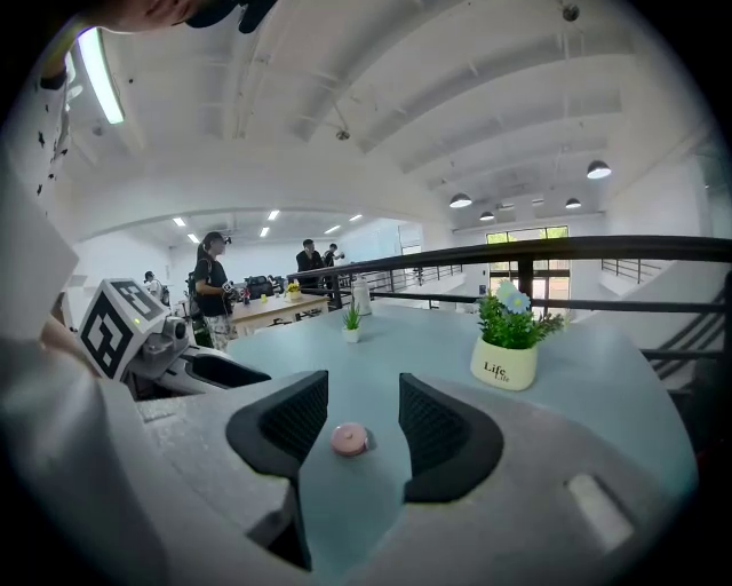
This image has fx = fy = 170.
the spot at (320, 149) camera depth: 2.82 m
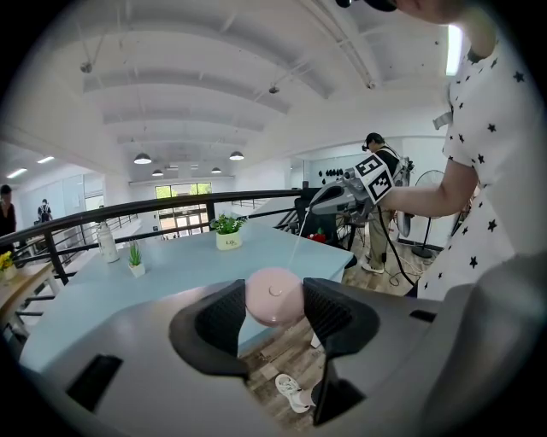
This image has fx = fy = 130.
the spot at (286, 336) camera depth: 0.76 m
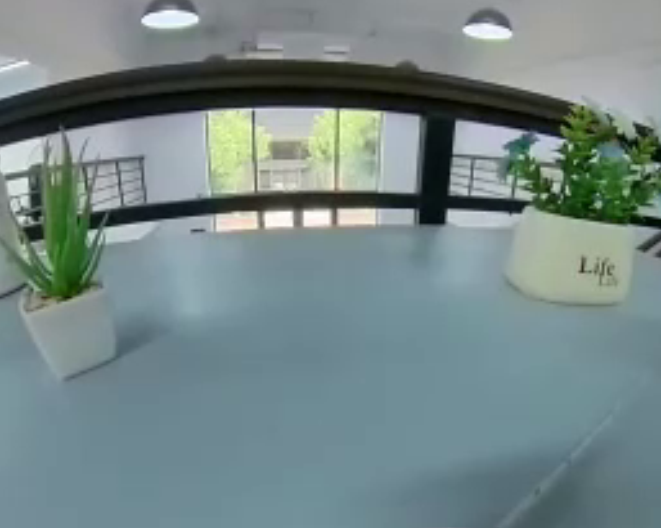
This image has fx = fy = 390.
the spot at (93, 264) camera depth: 0.24 m
